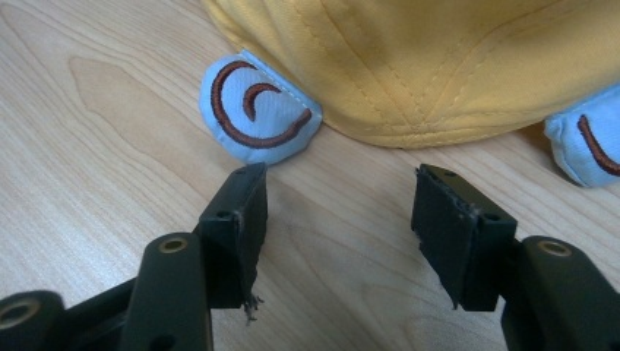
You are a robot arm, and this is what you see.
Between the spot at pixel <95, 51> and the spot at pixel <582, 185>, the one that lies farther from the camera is the spot at pixel <95, 51>.
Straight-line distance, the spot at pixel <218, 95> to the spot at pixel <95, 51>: 3.2 in.
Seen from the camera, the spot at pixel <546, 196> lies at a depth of 4.5 in.
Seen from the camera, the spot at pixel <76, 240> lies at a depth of 4.2 in.
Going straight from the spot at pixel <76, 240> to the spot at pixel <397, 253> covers 4.3 in.
